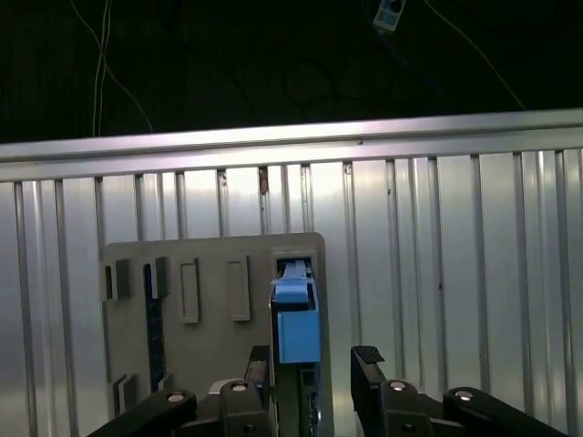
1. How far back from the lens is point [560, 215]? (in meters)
0.340 m
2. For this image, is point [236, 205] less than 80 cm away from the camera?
Yes
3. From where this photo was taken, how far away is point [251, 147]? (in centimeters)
34.6 cm
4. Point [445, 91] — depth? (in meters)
1.158 m
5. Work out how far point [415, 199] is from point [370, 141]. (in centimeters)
7.0 cm
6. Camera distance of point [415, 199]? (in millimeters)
343 mm
